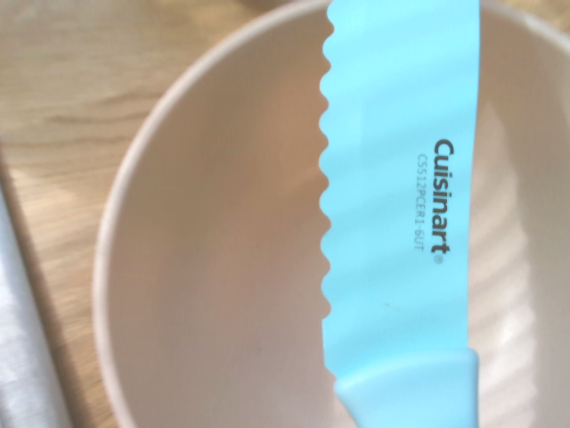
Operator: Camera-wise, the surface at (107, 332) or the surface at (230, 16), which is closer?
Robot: The surface at (107, 332).
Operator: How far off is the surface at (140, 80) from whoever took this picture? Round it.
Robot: 0.28 metres.
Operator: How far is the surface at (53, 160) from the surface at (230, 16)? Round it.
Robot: 0.12 metres.
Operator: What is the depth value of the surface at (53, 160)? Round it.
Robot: 0.27 metres.
